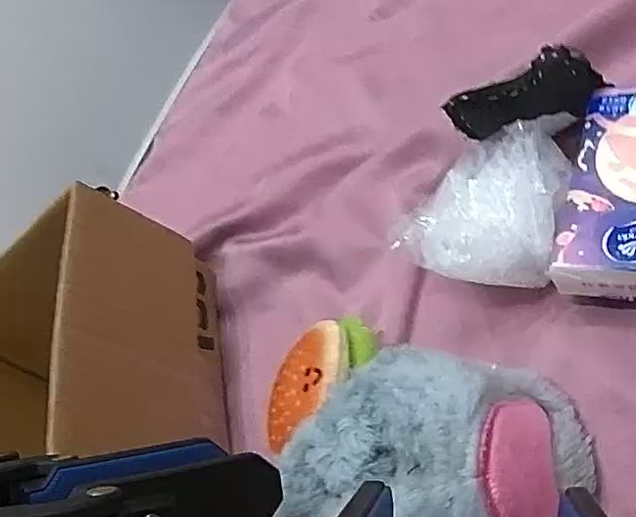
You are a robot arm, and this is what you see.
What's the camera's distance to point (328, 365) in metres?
0.254 m.
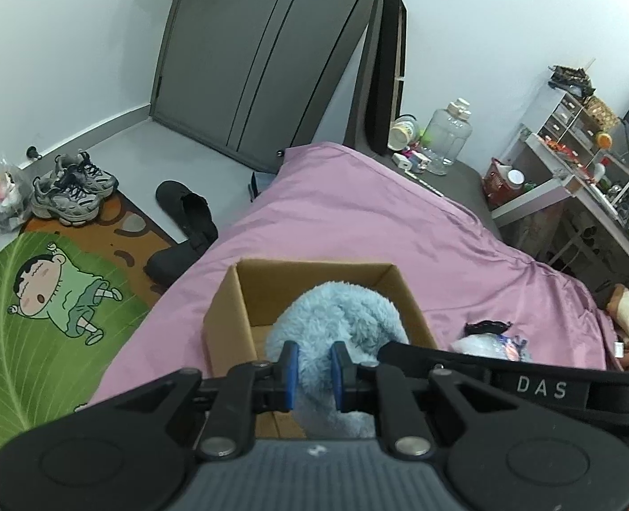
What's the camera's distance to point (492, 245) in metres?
0.637 m.
